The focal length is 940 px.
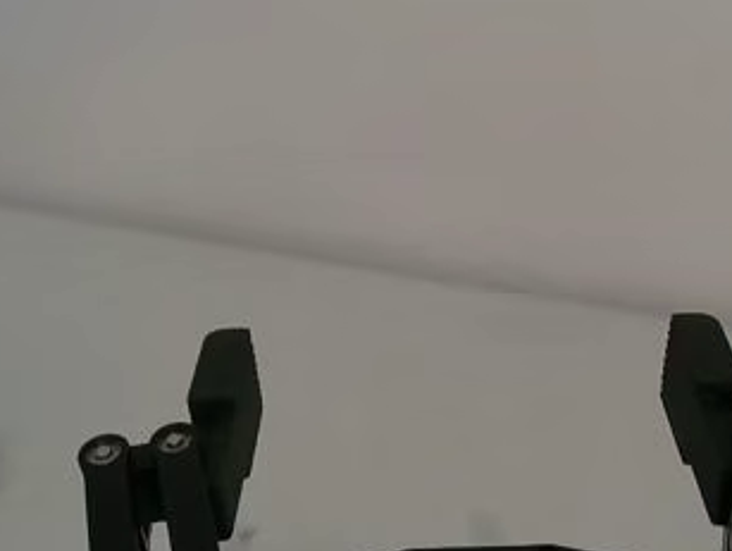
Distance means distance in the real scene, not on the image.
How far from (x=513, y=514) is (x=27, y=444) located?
0.546ft

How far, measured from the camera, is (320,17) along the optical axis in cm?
39.0

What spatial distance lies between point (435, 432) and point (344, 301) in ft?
0.273

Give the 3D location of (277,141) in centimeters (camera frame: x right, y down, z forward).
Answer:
(-3.9, -6.1, 42.8)

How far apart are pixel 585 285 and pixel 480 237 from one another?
5.1 cm

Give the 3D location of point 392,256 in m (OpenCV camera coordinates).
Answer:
(0.013, -0.009, 0.438)

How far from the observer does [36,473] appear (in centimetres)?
31.8

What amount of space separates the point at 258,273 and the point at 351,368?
0.243 ft

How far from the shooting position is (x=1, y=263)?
0.414 meters

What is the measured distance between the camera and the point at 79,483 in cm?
31.5

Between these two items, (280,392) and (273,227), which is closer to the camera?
(280,392)

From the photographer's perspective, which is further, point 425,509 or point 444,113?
point 444,113

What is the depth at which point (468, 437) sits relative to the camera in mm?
330

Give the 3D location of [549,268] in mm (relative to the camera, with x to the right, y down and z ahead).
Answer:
(82, -3, 416)

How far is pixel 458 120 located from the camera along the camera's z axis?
395 millimetres

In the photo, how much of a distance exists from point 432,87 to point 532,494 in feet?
0.572

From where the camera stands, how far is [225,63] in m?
0.415

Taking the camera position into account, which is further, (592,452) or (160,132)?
(160,132)

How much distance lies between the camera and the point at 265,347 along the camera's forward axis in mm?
369

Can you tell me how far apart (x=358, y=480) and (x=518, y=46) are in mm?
181

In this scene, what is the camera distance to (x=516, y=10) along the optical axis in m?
0.363
